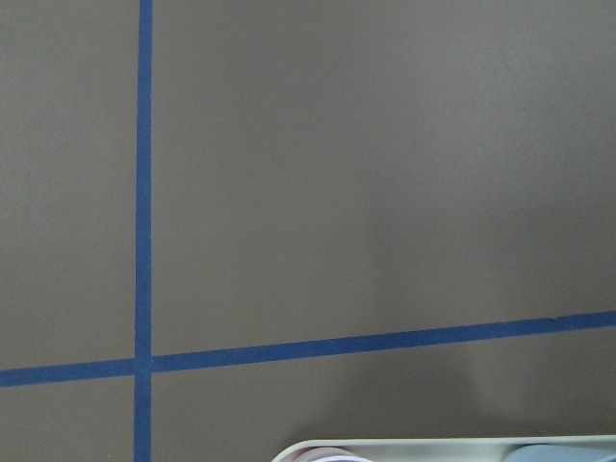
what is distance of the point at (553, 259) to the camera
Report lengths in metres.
0.310m
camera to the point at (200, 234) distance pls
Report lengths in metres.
0.302m
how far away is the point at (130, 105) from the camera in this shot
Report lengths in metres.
0.326m
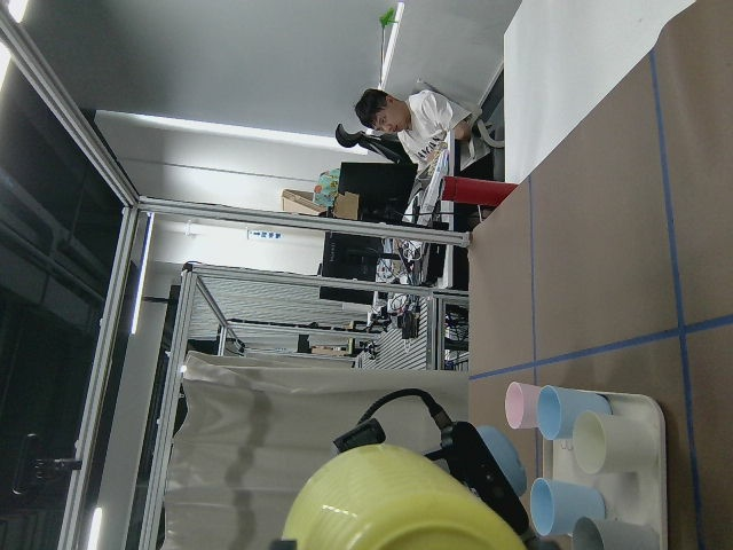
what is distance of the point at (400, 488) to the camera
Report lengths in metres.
0.229m
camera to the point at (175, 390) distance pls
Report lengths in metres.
1.875m
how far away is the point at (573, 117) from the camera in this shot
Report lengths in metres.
1.175m
